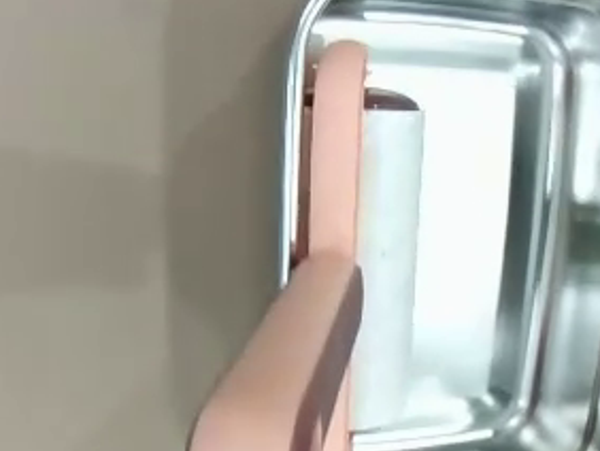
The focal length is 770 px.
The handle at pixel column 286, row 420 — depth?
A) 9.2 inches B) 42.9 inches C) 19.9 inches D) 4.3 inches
D) 4.3 inches

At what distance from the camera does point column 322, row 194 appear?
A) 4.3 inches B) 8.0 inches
B) 8.0 inches

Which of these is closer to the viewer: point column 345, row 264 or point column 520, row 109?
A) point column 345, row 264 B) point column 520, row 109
A) point column 345, row 264

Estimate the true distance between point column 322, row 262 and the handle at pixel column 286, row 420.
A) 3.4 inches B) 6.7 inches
A) 3.4 inches

